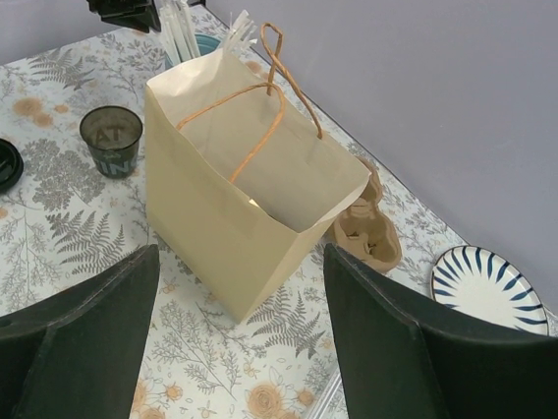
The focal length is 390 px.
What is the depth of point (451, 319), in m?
0.078
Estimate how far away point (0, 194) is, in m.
0.573
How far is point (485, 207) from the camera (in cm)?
66.5
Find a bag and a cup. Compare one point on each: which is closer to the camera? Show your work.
Bag: at (224, 219), depth ≈ 37.9 cm
Cup: at (111, 141), depth ≈ 63.5 cm
Depths: 37.9 < 63.5
Closer: bag
